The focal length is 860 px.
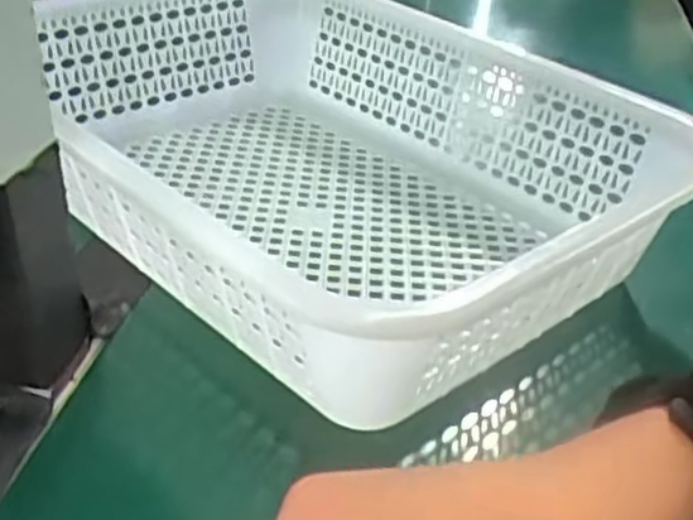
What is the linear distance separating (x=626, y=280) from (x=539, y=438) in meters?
0.135

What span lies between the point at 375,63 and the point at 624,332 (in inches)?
10.51

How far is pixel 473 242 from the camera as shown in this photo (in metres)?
0.477

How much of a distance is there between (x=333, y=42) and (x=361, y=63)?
3.0 cm

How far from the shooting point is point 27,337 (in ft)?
1.077

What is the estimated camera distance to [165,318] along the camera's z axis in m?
0.405

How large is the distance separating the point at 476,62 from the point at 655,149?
0.131 meters

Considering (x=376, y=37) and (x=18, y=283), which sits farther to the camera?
(x=376, y=37)

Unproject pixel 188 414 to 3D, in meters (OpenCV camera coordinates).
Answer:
(-0.065, 0.063, 0.352)

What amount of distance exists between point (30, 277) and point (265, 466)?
0.368 feet

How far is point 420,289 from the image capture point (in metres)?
0.434

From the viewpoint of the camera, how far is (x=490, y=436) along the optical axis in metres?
0.345

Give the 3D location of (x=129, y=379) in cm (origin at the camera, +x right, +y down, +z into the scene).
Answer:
(-9.3, 5.1, 36.9)

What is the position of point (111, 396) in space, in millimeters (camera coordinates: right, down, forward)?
(-98, 57, 359)

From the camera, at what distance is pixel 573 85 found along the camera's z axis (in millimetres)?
473

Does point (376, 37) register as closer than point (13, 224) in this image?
No

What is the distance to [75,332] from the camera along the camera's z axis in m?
0.358

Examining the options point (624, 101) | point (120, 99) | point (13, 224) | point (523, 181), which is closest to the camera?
point (13, 224)

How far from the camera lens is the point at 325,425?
1.112 ft

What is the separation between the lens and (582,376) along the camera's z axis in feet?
1.267

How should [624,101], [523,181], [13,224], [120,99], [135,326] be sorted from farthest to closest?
1. [120,99]
2. [523,181]
3. [624,101]
4. [135,326]
5. [13,224]

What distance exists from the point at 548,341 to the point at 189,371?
0.542 ft

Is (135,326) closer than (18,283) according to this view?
No
